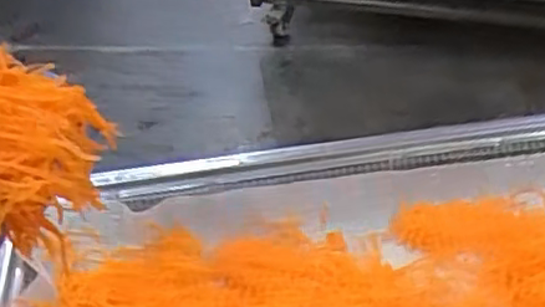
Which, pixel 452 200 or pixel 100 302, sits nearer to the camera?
pixel 100 302

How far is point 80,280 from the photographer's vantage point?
595 mm

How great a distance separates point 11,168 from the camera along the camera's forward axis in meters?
0.345

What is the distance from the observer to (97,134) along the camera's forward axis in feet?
1.312

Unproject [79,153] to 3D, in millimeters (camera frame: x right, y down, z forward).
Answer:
(-92, 0, 360)

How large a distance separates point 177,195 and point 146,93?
1.325m

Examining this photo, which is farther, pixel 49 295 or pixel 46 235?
pixel 49 295

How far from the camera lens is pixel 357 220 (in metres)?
0.633

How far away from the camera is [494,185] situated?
0.649m

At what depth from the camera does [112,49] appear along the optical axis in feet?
6.425

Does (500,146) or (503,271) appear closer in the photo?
(503,271)

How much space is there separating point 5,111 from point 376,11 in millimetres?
1716

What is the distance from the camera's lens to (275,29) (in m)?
1.973

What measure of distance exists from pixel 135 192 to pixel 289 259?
0.135m

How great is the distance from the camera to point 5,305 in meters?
0.544

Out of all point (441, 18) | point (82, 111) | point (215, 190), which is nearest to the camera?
point (82, 111)

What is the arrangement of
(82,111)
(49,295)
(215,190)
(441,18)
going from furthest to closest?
(441,18), (215,190), (49,295), (82,111)

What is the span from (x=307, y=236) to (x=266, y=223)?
1.41 inches

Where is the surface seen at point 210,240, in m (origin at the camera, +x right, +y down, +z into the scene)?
(-0.051, 0.071, 0.628)

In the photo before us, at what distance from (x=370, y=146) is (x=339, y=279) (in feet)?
0.391

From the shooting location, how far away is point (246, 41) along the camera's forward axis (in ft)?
6.515

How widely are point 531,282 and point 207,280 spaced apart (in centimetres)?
24.2

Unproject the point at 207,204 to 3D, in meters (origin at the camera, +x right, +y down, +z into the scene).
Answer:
(-0.054, 0.042, 0.628)
